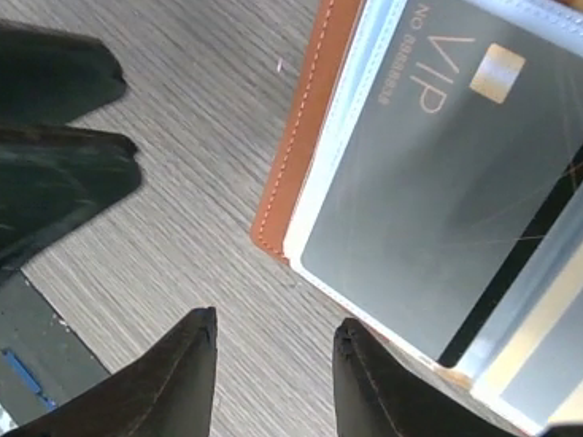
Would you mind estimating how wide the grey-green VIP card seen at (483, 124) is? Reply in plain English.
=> Maybe 5.3 cm.
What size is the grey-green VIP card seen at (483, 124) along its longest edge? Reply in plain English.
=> Somewhere around 8.4 cm.
